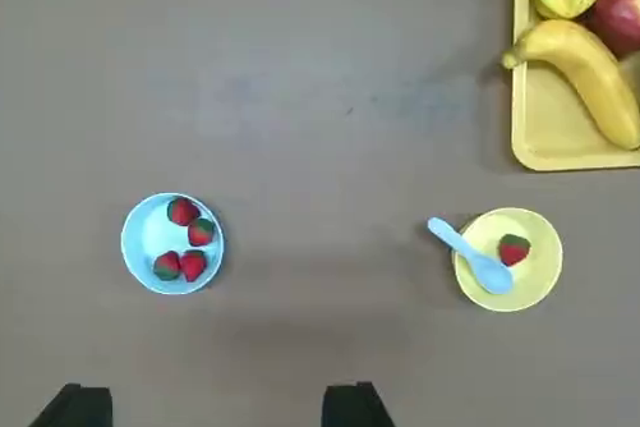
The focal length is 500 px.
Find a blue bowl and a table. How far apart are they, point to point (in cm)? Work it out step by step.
Blue bowl: pixel (139, 244), depth ≈ 59.8 cm
Table: pixel (275, 156), depth ≈ 59.4 cm
Difference in the image plane ≈ 19.5 cm
Depth difference = 59.8 - 59.4 = 0.4 cm
Total distance = sqrt(difference in the image plane^2 + depth difference^2) = sqrt(19.5^2 + 0.4^2) = 19.5 cm
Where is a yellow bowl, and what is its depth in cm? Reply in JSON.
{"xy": [537, 289], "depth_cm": 55.8}
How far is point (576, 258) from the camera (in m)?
0.592
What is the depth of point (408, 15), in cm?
56.0
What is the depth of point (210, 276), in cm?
57.3
